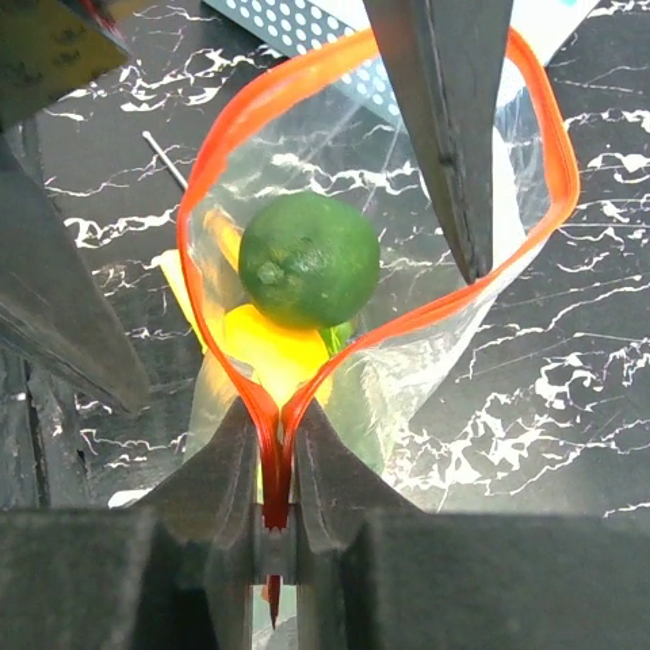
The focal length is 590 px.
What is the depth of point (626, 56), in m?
0.48
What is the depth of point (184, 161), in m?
0.46
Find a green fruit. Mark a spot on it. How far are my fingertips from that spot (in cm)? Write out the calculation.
Where the fingertips would meet: at (277, 406), depth ≈ 14.9 cm
Green fruit: at (310, 244), depth ≈ 25.0 cm
Forward = object depth - fingertip depth = 25.0 - 14.9 = 10.1 cm
Right of the fingertips ≈ 1.3 cm
Down from the fingertips ≈ -5.6 cm
Distance = √(forward² + right² + down²) = √(10.1² + 1.3² + (-5.6)²) = 11.6 cm
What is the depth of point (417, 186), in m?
0.43
